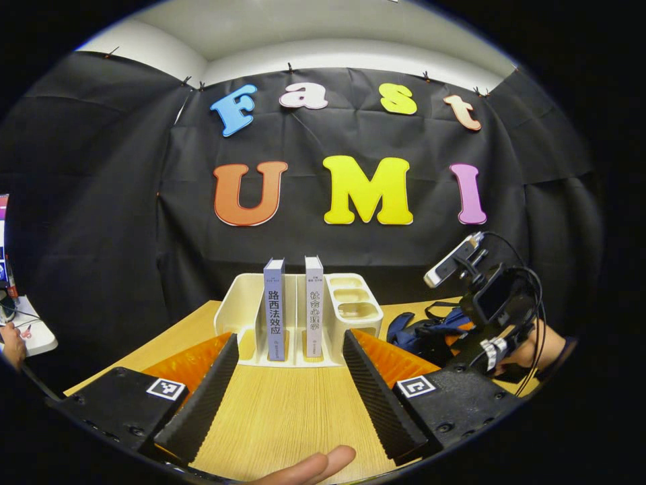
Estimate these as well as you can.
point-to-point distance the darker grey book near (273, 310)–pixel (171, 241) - 664 millimeters.
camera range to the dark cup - No dark cup in view.
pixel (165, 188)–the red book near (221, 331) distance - Not in view.
